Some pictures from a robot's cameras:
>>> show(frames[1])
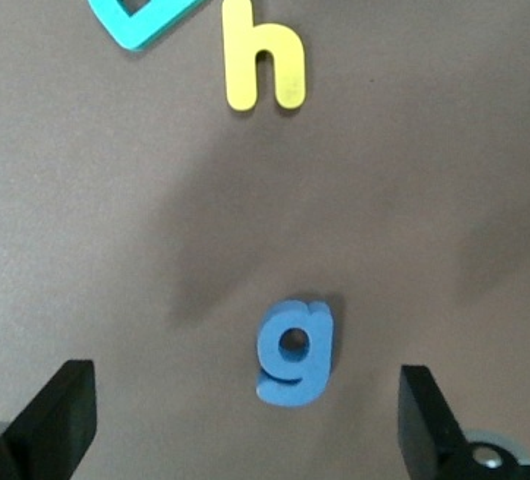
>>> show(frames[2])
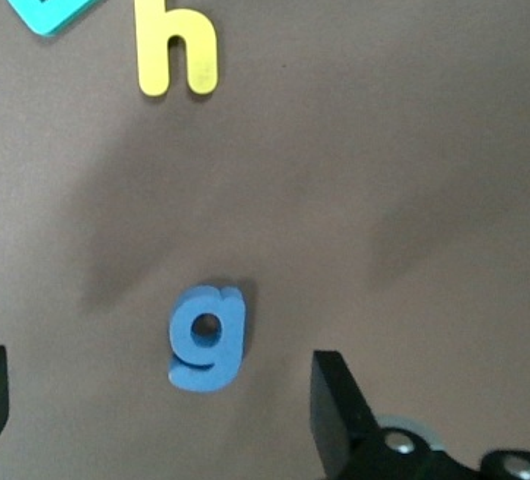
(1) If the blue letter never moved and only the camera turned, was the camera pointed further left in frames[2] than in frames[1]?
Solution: No.
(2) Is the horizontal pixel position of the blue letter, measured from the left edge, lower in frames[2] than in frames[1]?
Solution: Yes.
